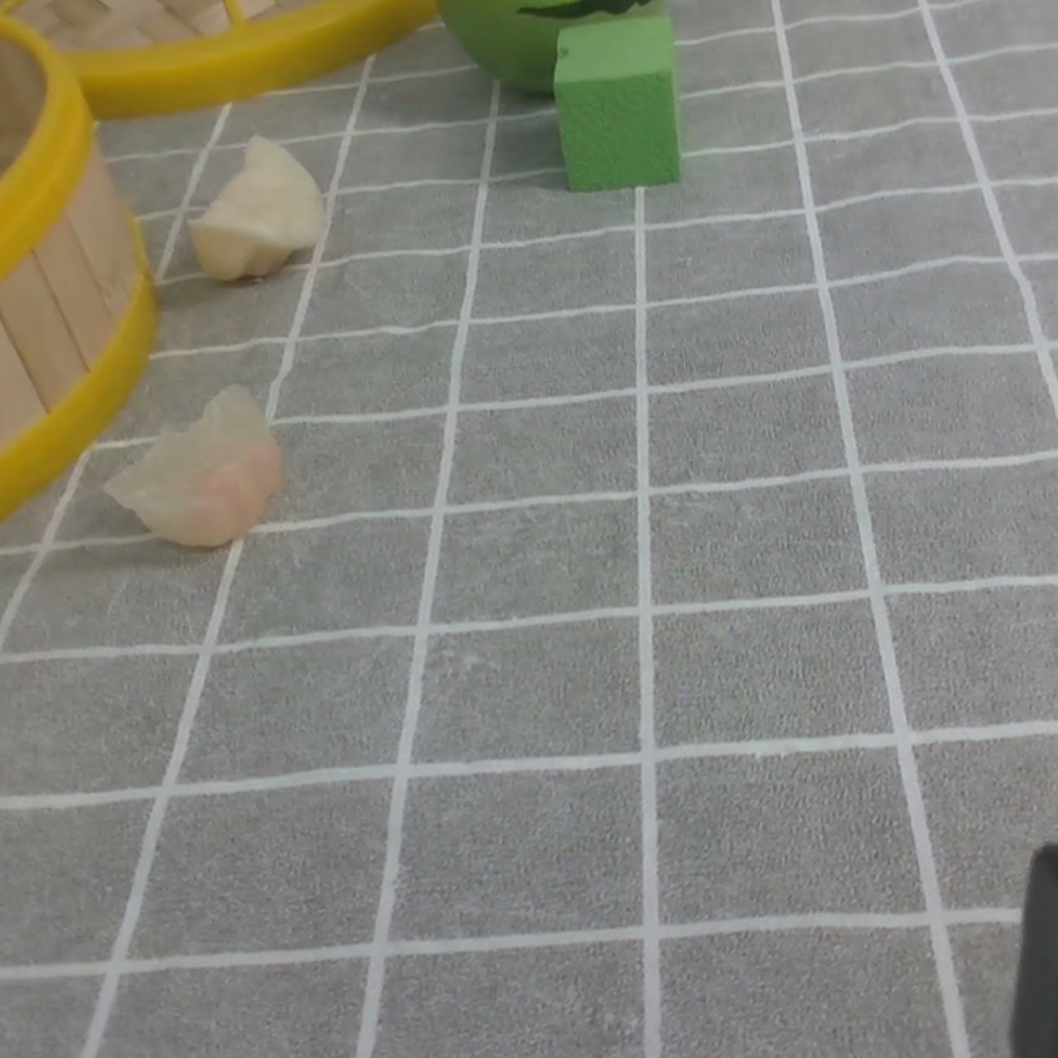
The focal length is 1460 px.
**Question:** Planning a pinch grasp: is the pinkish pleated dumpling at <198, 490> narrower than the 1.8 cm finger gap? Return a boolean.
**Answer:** false

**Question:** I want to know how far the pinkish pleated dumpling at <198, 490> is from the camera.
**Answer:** 342 mm

